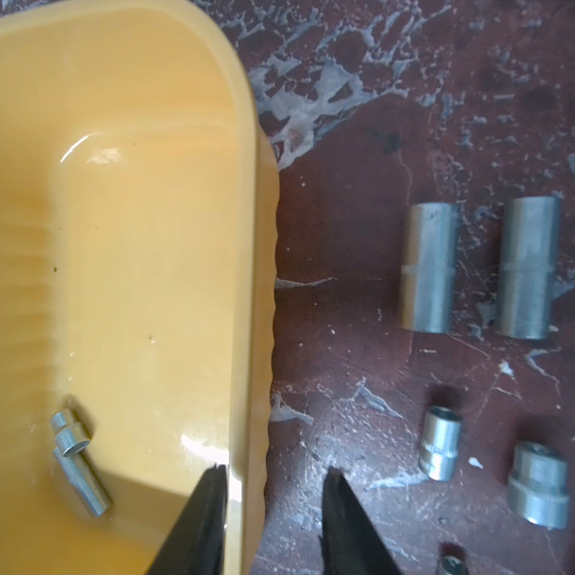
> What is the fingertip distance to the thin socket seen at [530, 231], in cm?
12.0 centimetres
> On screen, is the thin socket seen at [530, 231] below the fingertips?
no
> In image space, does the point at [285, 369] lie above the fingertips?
yes
